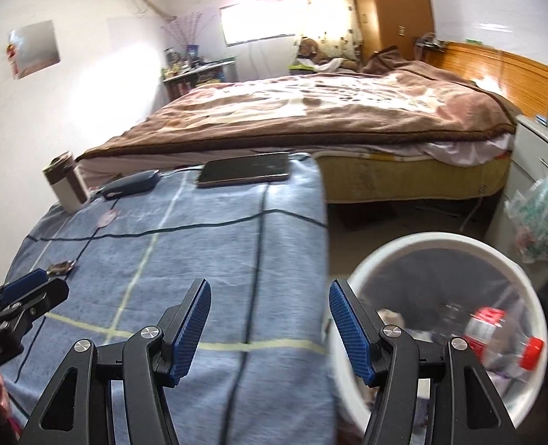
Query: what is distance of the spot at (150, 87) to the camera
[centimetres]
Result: around 194.1cm
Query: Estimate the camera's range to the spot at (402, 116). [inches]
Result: around 27.2in
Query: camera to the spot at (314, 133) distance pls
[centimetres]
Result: around 67.3cm
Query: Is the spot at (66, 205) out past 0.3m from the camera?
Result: yep
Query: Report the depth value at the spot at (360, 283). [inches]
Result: around 8.3in
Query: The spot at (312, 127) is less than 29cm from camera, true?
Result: nope
